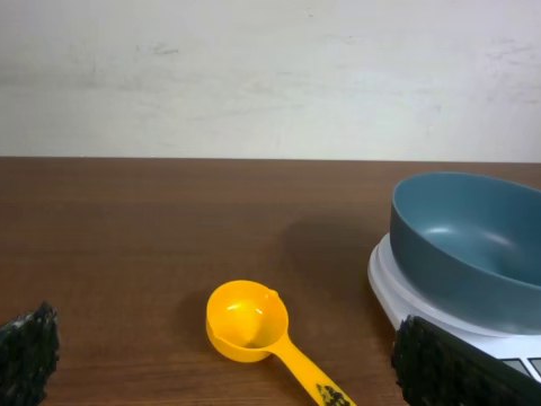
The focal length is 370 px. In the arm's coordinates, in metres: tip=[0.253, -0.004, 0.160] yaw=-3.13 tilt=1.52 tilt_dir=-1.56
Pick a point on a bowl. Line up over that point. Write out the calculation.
Bowl: pixel (491, 240)
Spot straight below the gripper: below the picture
Offset right in the picture ≈ 0.258 m
Offset up in the picture ≈ 0.227 m
Picture right, in the arm's axes = (cos(yaw), sin(yaw)) = (cos(-3.13), sin(-3.13)) = (-1.000, -0.012)
Picture up, in the arm's axes = (-sin(yaw), cos(yaw)) = (0.012, -1.000)
Move = offset right × picture right + offset up × picture up = 0.258 × (-1.000, -0.012) + 0.227 × (0.012, -1.000) = (-0.255, -0.230) m
Target = tip + move = (0.253, -0.004) + (-0.255, -0.230) = (-0.002, -0.234) m
Length of the move = √((-0.255)² + (-0.230)²) = 0.343 m
Lined up already (within 0.02 m)? 0.343 ≥ 0.02, so no
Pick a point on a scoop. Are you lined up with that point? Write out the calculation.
Scoop: pixel (248, 336)
Spot straight below the gripper: below the picture
Offset right in the picture ≈ 0.018 m
Offset up in the picture ≈ 0.142 m
Picture right, in the arm's axes = (cos(yaw), sin(yaw)) = (cos(-3.13), sin(-3.13)) = (-1.000, -0.012)
Picture up, in the arm's axes = (-sin(yaw), cos(yaw)) = (0.012, -1.000)
Move = offset right × picture right + offset up × picture up = 0.018 × (-1.000, -0.012) + 0.142 × (0.012, -1.000) = (-0.016, -0.142) m
Target = tip + move = (0.253, -0.004) + (-0.016, -0.142) = (0.237, -0.146) m
Length of the move = √((-0.016)² + (-0.142)²) = 0.143 m
Lined up (within 0.02 m)? 0.143 ≥ 0.02, so no
